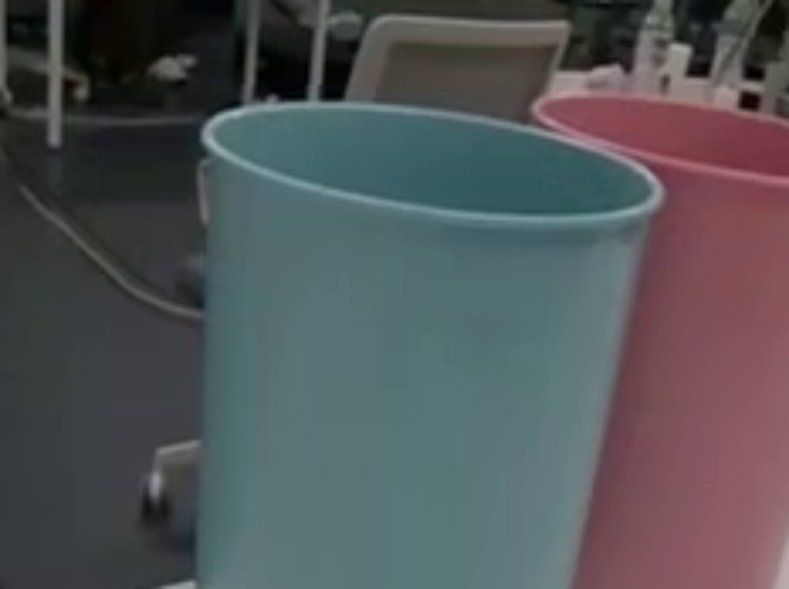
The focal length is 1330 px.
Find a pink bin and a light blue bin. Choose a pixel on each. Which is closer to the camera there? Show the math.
Pink bin: at (746, 296), depth ≈ 50.7 cm
Light blue bin: at (408, 384), depth ≈ 39.3 cm
Depths: 39.3 < 50.7
Answer: light blue bin
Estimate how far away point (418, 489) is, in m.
0.41
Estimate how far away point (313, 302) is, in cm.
38.6
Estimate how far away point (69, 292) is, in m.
3.22
